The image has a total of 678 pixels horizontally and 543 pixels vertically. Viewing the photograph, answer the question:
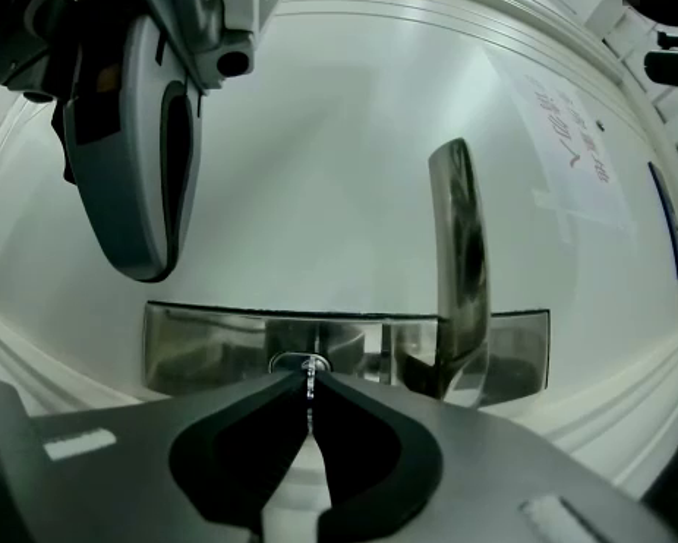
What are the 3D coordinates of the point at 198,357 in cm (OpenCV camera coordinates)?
(-10.4, 6.6, 14.0)

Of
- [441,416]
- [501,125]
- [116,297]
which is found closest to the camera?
[441,416]

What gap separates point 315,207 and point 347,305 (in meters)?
0.079

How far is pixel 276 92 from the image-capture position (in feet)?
0.608

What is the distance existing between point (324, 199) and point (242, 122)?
122 mm

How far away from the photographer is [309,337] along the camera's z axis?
14.7cm

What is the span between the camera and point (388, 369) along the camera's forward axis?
0.142m

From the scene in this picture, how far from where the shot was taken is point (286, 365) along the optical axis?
0.139m

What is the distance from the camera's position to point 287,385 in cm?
9.3

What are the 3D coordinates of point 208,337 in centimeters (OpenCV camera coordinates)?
(-9.4, 4.9, 14.3)

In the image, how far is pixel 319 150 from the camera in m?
0.175

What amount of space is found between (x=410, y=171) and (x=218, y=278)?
0.180 metres

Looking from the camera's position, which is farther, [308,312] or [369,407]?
[308,312]

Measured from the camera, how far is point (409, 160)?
0.177m

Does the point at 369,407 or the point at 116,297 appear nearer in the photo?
the point at 369,407

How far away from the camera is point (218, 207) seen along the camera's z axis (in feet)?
0.538

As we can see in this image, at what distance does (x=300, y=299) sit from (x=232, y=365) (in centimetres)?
7.0

